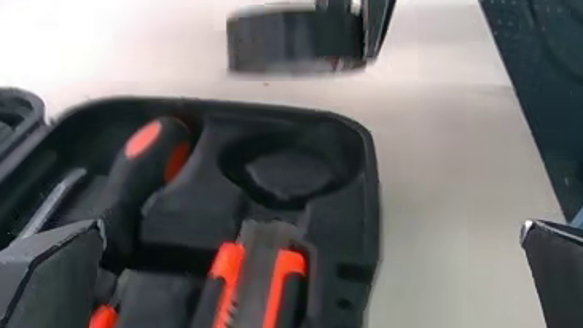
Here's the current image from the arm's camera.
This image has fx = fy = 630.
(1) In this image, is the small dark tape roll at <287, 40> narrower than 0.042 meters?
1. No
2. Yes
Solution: 2
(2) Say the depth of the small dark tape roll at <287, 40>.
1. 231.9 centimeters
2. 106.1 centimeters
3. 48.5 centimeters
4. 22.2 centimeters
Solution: 4
